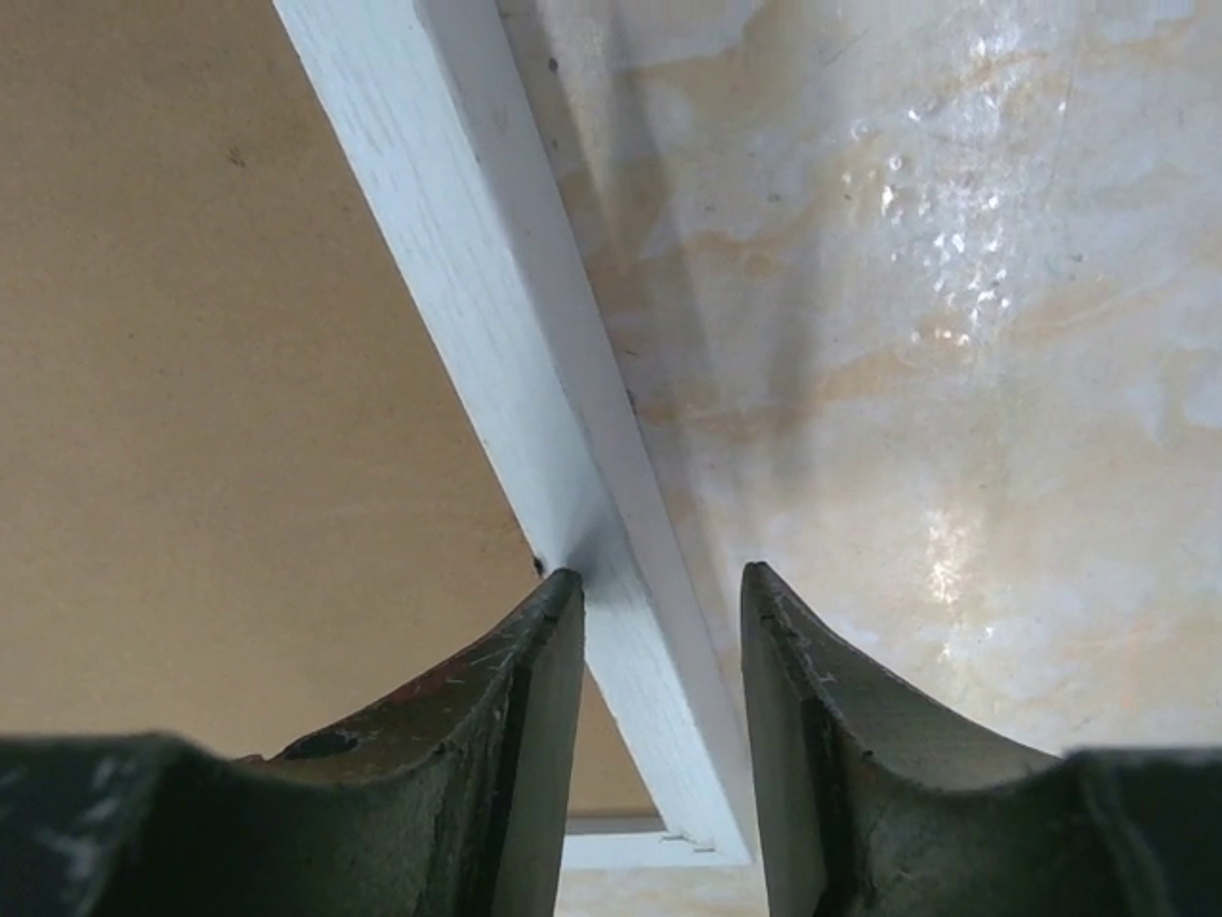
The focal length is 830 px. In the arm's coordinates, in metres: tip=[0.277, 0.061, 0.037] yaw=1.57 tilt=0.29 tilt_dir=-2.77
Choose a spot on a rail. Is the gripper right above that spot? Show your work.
Rail: pixel (484, 287)
Where the gripper would land: (663, 563)
Gap right in the image ≈ -0.025 m
Gap up in the image ≈ 0.055 m
Image right, in the arm's axes = (cos(yaw), sin(yaw)) = (cos(1.57), sin(1.57)) = (0.001, 1.000)
Image up, in the arm's axes = (-sin(yaw), cos(yaw)) = (-1.000, 0.001)
Move = gap right × image right + gap up × image up = -0.025 × (0.001, 1.000) + 0.055 × (-1.000, 0.001) = (-0.055, -0.025) m
Target = tip + move = (0.277, 0.061) + (-0.055, -0.025) = (0.222, 0.036) m
Length of the move = √((-0.055)² + (-0.025)²) = 0.060 m
Lined up (within 0.02 m)? 0.060 ≥ 0.02, so no
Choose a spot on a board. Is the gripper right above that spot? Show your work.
Board: pixel (121, 383)
Where the gripper would land: (663, 563)
Gap right in the image ≈ -0.101 m
Gap up in the image ≈ 0.028 m
Image right, in the arm's axes = (cos(yaw), sin(yaw)) = (cos(1.57), sin(1.57)) = (0.001, 1.000)
Image up, in the arm's axes = (-sin(yaw), cos(yaw)) = (-1.000, 0.001)
Move = gap right × image right + gap up × image up = -0.101 × (0.001, 1.000) + 0.028 × (-1.000, 0.001) = (-0.028, -0.101) m
Target = tip + move = (0.277, 0.061) + (-0.028, -0.101) = (0.249, -0.040) m
Length of the move = √((-0.028)² + (-0.101)²) = 0.105 m
Lined up (within 0.02 m)? 0.105 ≥ 0.02, so no
